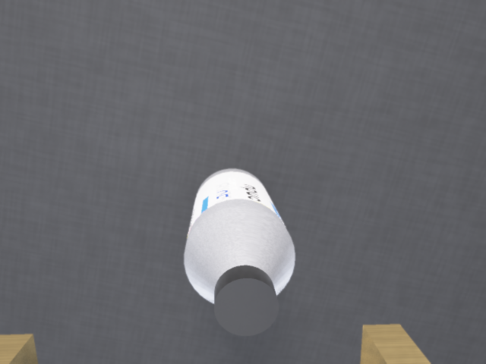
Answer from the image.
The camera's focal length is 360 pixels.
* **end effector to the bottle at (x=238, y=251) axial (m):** 0.07
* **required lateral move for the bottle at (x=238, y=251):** right
